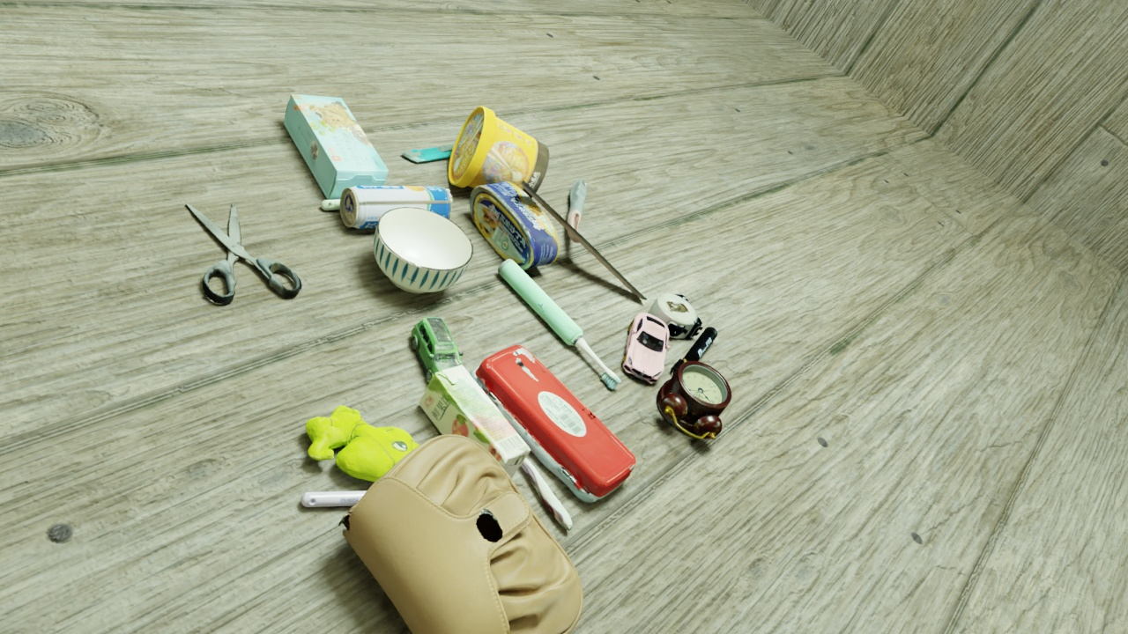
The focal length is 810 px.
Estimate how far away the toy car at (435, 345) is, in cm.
89.0
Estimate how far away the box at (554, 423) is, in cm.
88.4
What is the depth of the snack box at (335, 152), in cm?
107.6
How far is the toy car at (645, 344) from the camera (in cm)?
106.1
